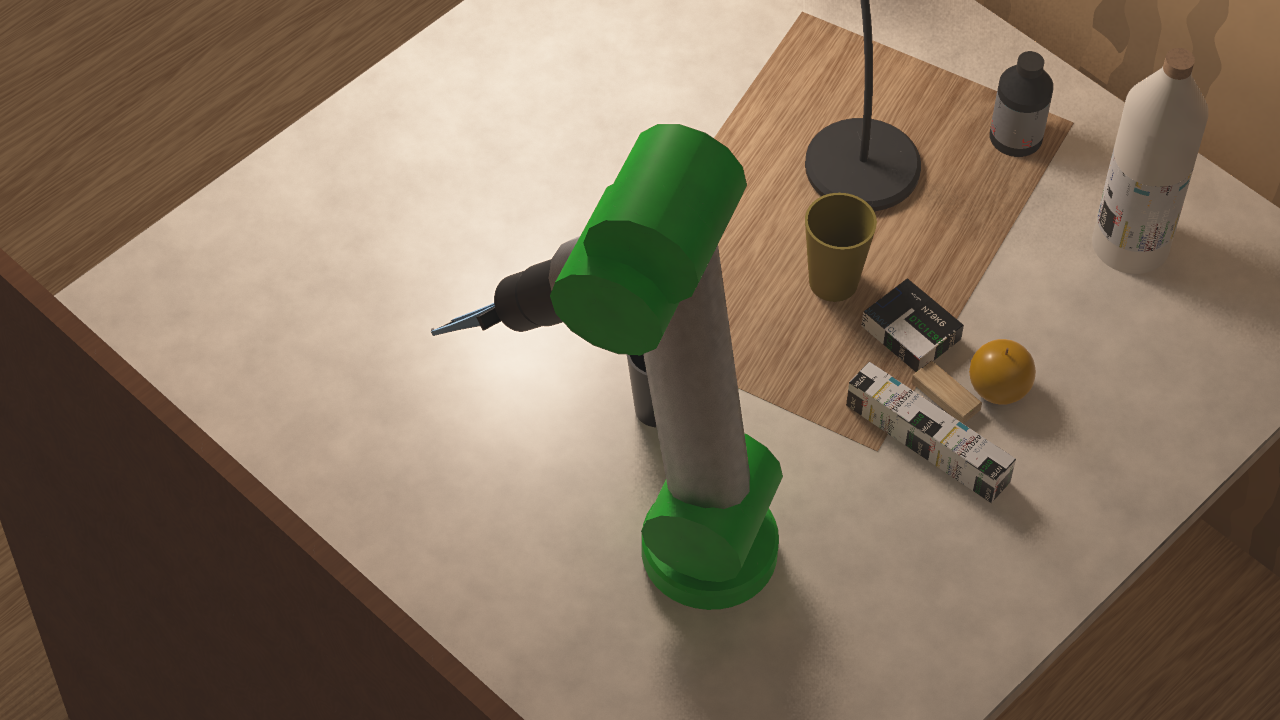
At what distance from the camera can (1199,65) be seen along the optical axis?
10.454ft

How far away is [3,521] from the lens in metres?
3.151

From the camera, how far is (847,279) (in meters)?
2.919

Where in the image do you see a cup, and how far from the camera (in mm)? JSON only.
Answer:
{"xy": [838, 244], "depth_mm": 2961}

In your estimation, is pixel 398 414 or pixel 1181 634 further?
pixel 1181 634

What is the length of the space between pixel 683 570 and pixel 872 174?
58.7 cm

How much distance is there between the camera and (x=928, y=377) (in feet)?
9.449

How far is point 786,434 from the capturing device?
9.370ft

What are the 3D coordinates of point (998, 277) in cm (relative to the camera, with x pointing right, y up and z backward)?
(40.1, 9.2, -298.1)

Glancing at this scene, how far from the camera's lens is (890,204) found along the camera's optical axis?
3024mm

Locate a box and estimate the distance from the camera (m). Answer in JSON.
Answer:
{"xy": [912, 325], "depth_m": 2.905}

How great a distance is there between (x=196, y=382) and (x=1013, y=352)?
2.884 ft

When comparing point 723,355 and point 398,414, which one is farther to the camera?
point 398,414

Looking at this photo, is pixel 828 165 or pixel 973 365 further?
pixel 828 165

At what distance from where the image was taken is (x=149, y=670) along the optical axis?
306.9 cm

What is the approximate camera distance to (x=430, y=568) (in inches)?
108.44

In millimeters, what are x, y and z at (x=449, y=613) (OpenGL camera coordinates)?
(-194, -259, -2724)

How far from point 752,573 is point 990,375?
0.349m

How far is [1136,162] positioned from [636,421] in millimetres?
600
